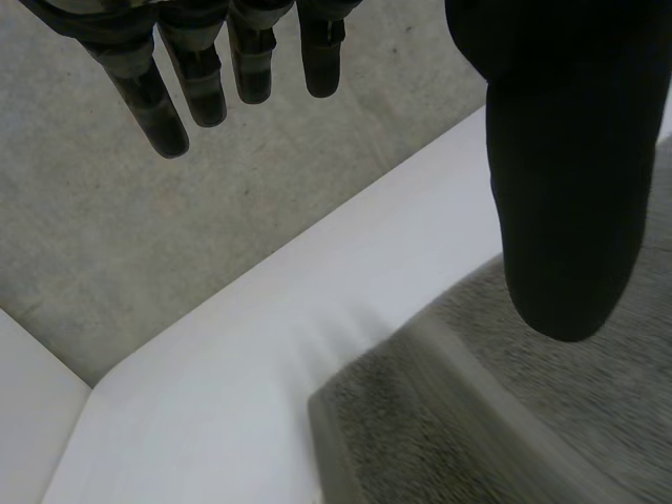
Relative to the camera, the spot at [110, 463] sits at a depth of 384 mm.
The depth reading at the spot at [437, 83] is 662 mm.
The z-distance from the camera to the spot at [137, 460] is 362 mm.
